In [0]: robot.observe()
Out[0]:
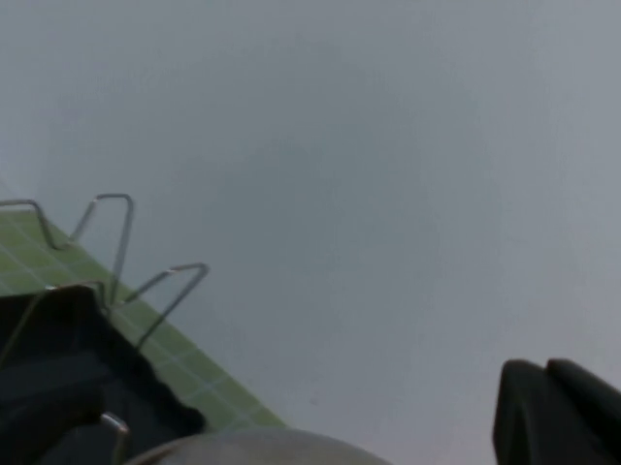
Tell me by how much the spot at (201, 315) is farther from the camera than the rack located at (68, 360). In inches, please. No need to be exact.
4 inches
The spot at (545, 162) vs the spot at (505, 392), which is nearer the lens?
The spot at (505, 392)
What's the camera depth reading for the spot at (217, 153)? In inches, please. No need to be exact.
23 inches
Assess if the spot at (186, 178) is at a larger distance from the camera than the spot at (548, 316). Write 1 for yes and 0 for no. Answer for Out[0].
1
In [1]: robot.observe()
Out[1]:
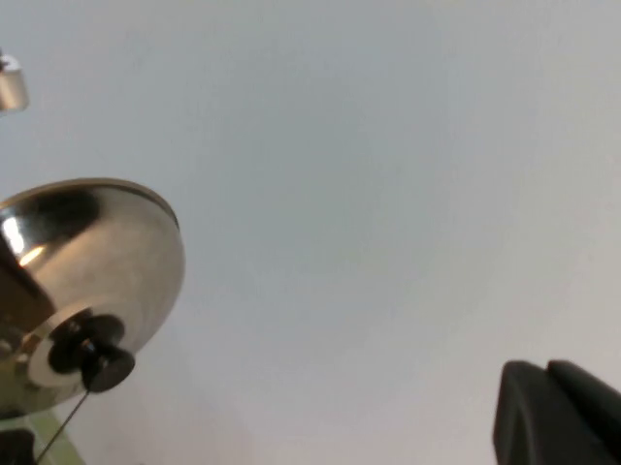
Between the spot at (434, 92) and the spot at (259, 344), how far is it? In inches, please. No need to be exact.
12 inches
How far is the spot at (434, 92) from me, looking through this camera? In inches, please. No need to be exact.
22 inches
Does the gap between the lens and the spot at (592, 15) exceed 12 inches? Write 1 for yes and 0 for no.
1
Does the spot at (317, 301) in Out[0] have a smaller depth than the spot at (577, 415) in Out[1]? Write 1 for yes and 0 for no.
0
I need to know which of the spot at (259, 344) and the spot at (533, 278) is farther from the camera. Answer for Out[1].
The spot at (259, 344)
